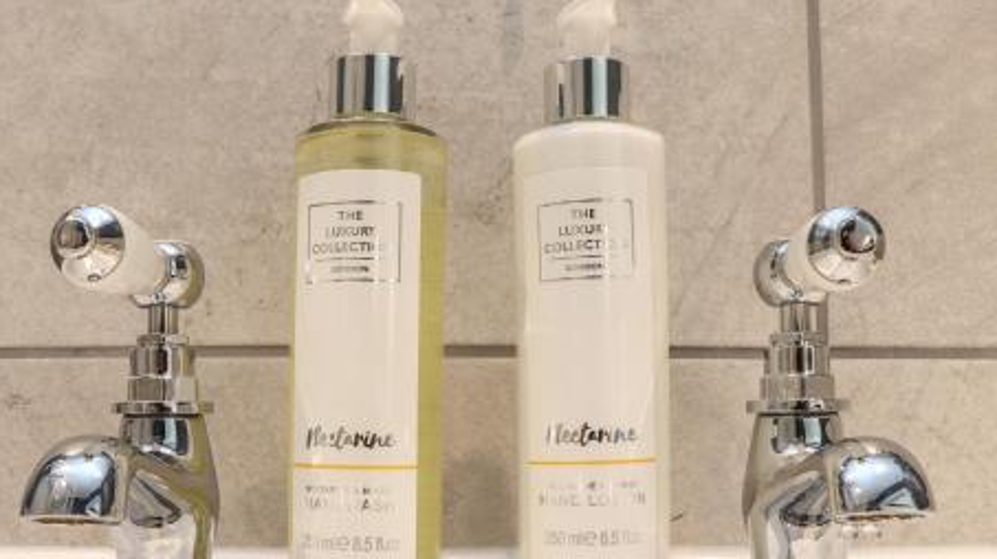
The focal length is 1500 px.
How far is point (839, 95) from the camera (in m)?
0.565
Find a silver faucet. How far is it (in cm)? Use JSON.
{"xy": [150, 434], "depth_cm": 48.2}
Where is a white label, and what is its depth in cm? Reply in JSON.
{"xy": [357, 368], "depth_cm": 47.3}
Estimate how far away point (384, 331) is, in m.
0.474
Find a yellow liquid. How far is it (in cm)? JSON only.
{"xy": [432, 258], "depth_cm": 48.9}
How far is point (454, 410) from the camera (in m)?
0.557
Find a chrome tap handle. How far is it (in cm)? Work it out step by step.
Pixel: (124, 258)
Edges: (53, 229), (201, 289)
Span in pixels = sqrt((201 - 53)^2 + (289 - 229)^2) = 160 px
True span ≈ 4.7 cm
Depth = focal length * true span / span in pixels = 1500 * 4.7 / 160 = 44.1 cm
